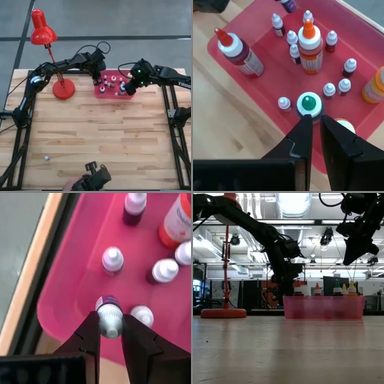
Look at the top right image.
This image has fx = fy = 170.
Estimate how far from the lens the green-capped bottle near column 309, row 104 is. Answer: 181 millimetres
Is the surface at column 307, row 15 nearer to the camera than the surface at column 199, row 26, or the other way round? Answer: the surface at column 307, row 15
Depth of the surface at column 347, row 32 from the viewer? Answer: 278 millimetres
Please report the distance between the lens and the surface at column 375, row 138. Answer: 256 millimetres
depth of the surface at column 356, row 8 Answer: 1261 millimetres
